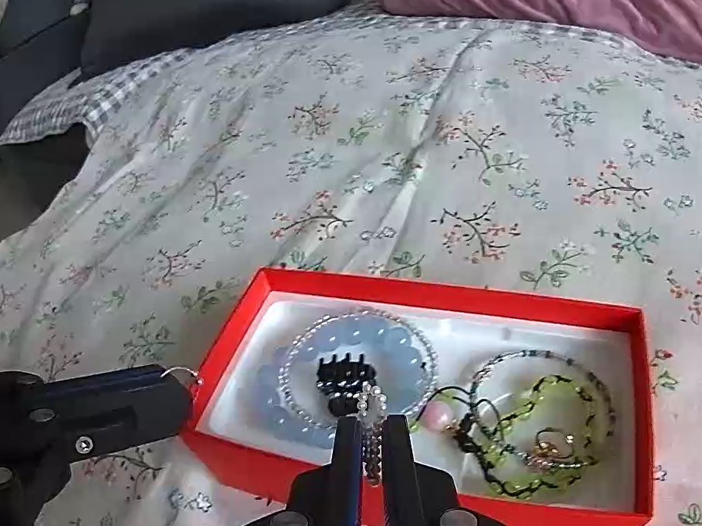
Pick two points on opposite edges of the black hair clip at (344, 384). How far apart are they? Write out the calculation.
Physical size ≈ 2.2 cm
Endpoints: (320, 389), (375, 379)
Size in pixels = √((375 - 320)² + (389 - 379)²) = 56 px
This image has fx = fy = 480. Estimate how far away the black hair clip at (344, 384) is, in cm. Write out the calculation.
Depth = focal length × physical size / size in pixels = 480 × 2.2 / 56 = 18.9 cm
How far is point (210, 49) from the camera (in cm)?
66.6
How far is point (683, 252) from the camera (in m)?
0.250
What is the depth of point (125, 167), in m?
0.488
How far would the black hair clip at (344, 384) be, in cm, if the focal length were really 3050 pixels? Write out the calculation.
Depth = focal length × physical size / size in pixels = 3050 × 2.2 / 56 = 119.8 cm
